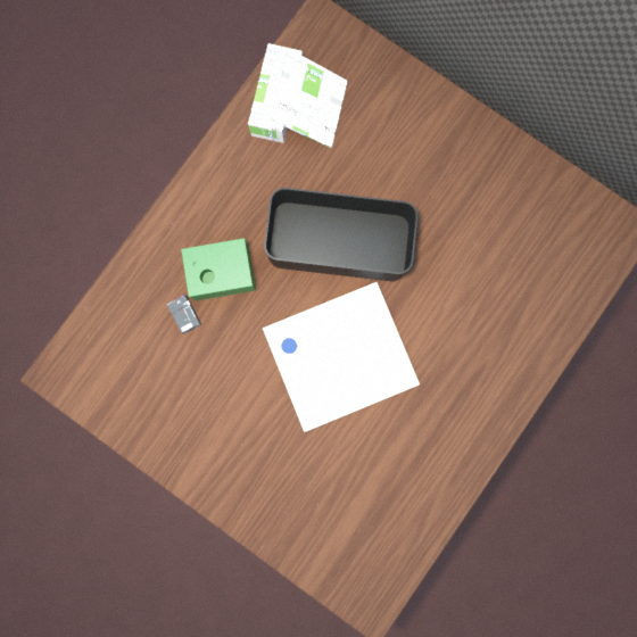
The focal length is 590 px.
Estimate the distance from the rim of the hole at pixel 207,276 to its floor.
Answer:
0.9 inches
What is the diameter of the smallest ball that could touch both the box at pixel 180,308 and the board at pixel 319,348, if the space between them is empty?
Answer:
3.9 inches
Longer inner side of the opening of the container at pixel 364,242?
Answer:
8.7 inches
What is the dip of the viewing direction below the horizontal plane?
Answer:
85°
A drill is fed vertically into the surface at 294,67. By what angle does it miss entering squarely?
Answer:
32°
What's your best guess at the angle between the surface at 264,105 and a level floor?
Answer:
0°
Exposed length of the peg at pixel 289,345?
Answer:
0.3 inches
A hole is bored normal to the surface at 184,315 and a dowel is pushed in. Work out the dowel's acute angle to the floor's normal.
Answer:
0°
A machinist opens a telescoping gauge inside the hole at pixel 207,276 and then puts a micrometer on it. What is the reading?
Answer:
0.9 inches
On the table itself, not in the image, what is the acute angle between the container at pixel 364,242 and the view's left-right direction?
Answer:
7°
